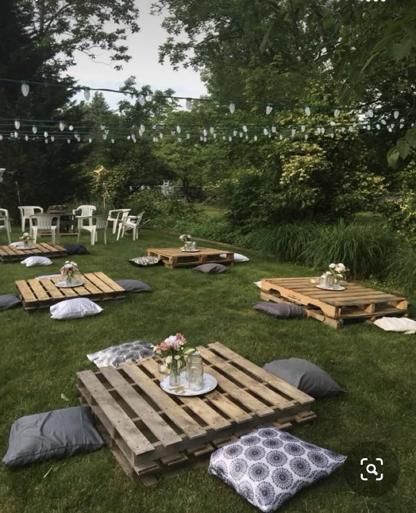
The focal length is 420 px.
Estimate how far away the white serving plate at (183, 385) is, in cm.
294.5
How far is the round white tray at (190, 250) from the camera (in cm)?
862.5
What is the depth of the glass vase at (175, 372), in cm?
294.9
